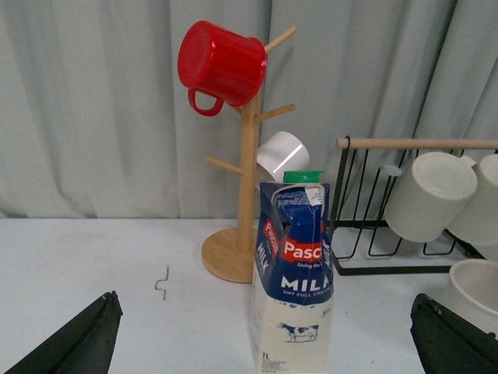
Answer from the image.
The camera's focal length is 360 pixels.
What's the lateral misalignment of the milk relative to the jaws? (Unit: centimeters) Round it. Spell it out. four centimetres right
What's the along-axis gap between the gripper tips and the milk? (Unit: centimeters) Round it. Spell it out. fourteen centimetres
